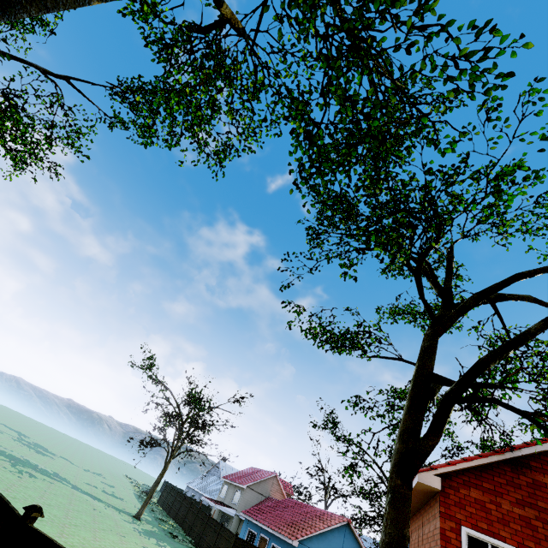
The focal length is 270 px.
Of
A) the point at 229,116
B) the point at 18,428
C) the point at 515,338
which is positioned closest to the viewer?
the point at 515,338

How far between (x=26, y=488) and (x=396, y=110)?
106 feet

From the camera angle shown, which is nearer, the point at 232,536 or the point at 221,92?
the point at 221,92

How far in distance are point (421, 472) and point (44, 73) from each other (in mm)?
36866

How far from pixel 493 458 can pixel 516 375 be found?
668cm

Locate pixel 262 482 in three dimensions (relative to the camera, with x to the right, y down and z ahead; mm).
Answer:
(-1697, 30604, 40219)

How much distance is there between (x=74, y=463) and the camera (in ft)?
129

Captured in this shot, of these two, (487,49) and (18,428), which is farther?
(18,428)

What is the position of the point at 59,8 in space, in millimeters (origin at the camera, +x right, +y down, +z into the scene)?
(-3816, -4715, 4875)

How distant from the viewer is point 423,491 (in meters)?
8.75

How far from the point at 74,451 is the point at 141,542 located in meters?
49.9

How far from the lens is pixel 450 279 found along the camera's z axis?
10.8m

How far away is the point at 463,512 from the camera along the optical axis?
25.4 ft

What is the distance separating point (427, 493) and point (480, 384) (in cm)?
408

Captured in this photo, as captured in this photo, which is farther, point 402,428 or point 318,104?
point 318,104

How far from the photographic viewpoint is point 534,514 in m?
7.44

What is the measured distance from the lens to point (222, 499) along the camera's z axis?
1645 inches

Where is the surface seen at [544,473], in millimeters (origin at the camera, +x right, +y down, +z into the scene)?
(7868, 5798, 7980)

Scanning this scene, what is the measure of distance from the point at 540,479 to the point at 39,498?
2482 cm

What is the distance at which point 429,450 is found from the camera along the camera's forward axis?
6.55 meters

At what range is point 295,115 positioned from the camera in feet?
25.0

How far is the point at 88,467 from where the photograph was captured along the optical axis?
42188mm

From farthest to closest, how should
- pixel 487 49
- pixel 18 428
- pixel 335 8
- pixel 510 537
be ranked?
1. pixel 18 428
2. pixel 510 537
3. pixel 487 49
4. pixel 335 8
